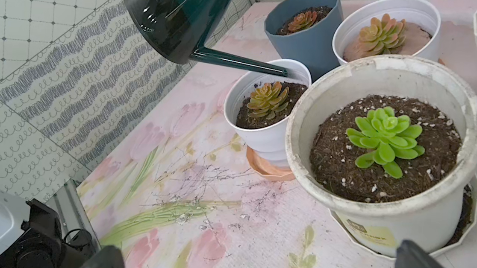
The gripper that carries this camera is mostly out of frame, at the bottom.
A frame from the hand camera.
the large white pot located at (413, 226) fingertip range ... 19.9 cm
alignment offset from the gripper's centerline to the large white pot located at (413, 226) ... right: 13.0 cm, then down: 10.9 cm
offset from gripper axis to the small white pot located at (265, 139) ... right: 1.2 cm, then down: 12.6 cm
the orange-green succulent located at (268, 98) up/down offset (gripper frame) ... down: 9.9 cm
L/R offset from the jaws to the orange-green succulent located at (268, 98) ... right: 1.7 cm
